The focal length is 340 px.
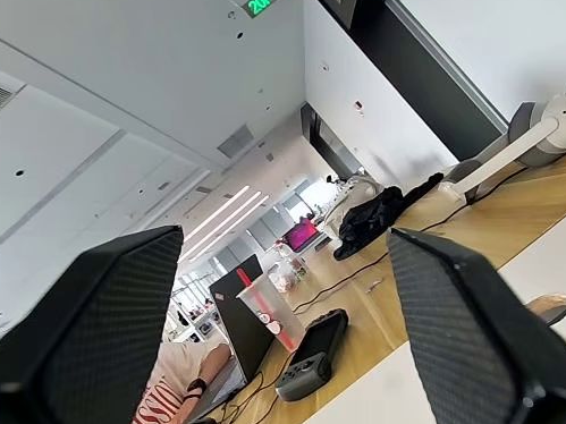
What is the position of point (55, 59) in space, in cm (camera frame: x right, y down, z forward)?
(-121.5, -81.4, 188.8)

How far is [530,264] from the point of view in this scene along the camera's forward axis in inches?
15.12

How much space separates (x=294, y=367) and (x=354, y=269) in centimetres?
50.7

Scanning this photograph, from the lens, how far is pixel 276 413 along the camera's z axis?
1.784 ft

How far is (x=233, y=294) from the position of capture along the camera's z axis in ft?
2.596

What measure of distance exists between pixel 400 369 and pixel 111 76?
246.5cm

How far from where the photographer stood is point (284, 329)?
744mm

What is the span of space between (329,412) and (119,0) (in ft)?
7.228

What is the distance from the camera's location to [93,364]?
63mm

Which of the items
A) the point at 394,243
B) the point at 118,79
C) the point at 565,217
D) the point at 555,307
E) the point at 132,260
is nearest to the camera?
the point at 132,260

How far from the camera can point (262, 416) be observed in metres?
0.571

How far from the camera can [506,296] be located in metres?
0.061

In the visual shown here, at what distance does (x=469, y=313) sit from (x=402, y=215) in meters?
1.168

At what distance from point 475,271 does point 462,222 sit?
695 mm

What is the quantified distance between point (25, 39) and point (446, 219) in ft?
6.675

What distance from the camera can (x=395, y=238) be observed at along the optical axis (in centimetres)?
9.6

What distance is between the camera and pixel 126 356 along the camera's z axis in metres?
0.072

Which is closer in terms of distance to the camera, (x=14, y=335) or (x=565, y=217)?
(x=14, y=335)

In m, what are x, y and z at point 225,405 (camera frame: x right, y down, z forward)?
(-0.128, 0.429, 0.757)

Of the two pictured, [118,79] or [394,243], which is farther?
[118,79]

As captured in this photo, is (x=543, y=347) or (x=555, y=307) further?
(x=555, y=307)

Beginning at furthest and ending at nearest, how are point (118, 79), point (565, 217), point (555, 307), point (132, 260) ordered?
point (118, 79) → point (565, 217) → point (555, 307) → point (132, 260)

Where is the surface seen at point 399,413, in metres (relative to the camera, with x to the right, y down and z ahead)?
(0.116, 0.201, 0.335)
